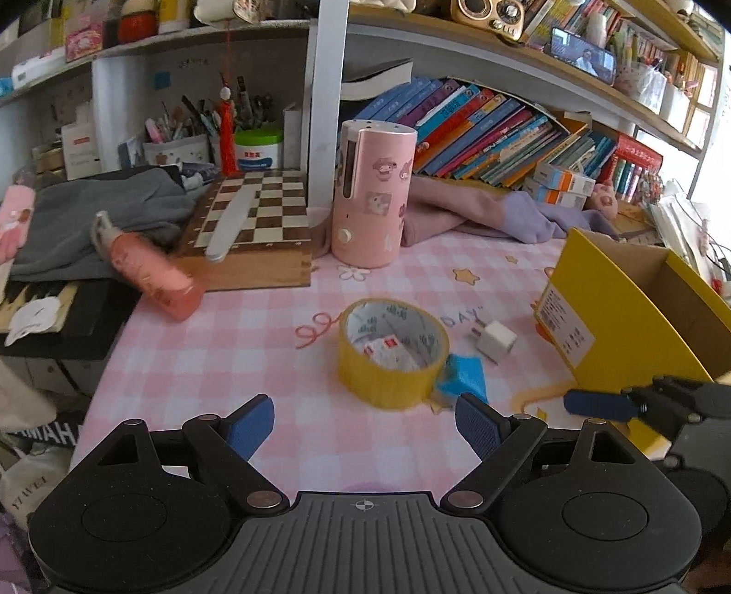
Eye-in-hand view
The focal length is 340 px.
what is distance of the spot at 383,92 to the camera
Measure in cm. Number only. 47.0
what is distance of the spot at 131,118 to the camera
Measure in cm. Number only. 51.6
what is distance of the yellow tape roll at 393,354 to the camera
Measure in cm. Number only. 27.8
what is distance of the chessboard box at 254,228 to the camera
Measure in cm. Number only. 36.0
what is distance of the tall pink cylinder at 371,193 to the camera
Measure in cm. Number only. 34.8
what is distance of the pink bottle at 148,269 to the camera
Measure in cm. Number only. 27.7
